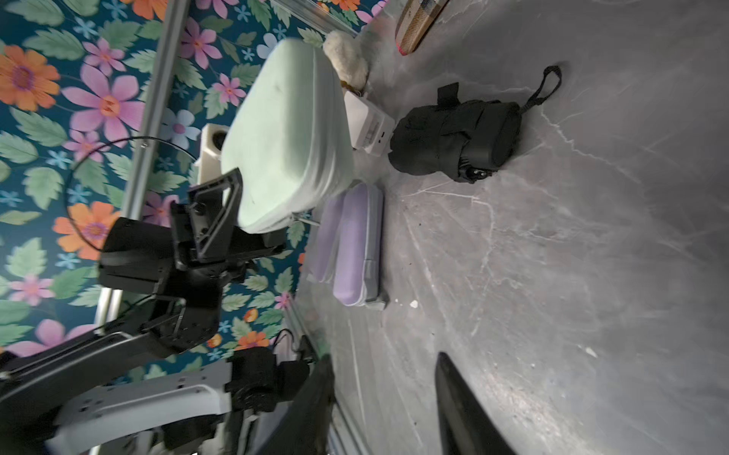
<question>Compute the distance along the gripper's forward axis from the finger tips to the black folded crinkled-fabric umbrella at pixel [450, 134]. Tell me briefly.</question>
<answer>I'd say 19.8 cm.</answer>
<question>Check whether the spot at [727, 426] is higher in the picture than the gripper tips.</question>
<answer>No.</answer>
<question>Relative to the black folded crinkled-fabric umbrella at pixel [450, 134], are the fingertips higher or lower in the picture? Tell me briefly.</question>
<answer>The fingertips are lower in the picture.</answer>
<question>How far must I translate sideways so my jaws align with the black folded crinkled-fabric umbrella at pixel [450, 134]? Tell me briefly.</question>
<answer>Maybe 7.0 cm right.</answer>
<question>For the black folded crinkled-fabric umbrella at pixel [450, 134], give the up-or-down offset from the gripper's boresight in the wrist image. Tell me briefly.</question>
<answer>Go 4.8 cm up.</answer>
